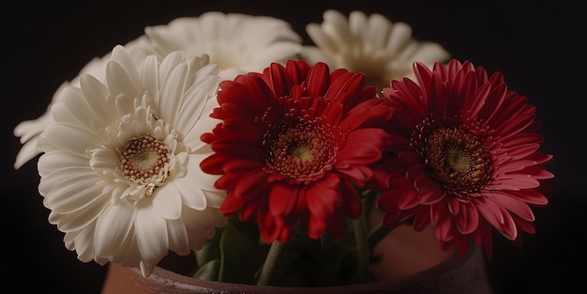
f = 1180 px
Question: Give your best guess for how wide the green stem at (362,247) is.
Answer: 0.6 centimetres

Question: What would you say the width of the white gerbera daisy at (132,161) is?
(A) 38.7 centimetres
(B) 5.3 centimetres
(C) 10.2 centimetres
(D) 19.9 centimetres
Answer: C

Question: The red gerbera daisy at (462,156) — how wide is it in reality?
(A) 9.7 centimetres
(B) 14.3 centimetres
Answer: A

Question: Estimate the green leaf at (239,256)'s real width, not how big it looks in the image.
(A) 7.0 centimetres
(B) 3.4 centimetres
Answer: B

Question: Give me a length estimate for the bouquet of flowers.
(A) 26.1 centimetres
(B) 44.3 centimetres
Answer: A

